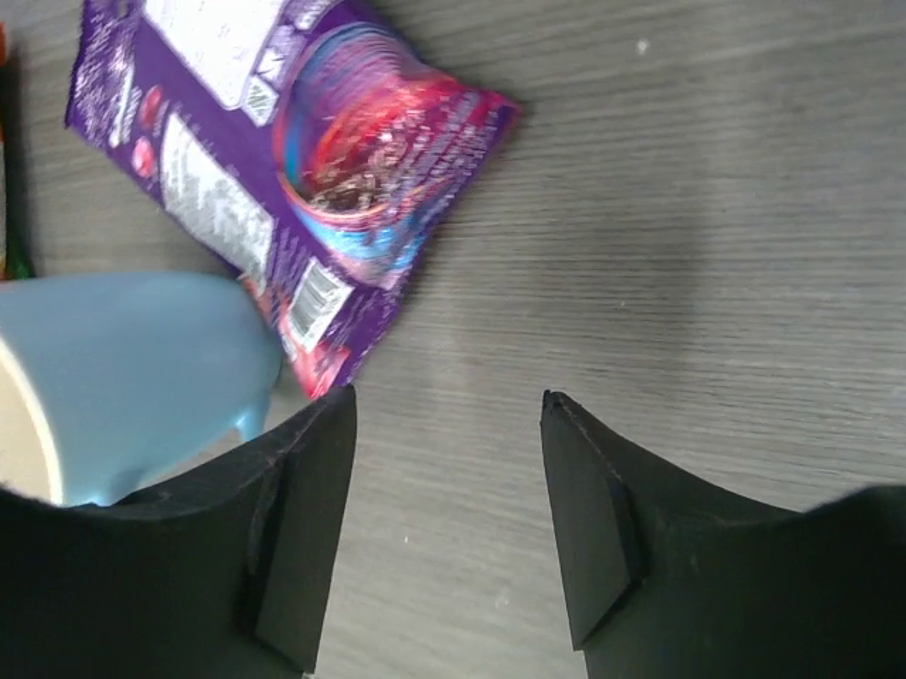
Input: Tell me how much farther the gripper must advance to line up with the purple bag near (285, 126). Measure in cm. Return JSON.
Output: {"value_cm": 8.1}
Input: Is the target, the purple bag near (285, 126), left or right of where the fingers are? Return JSON.
Output: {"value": "left"}
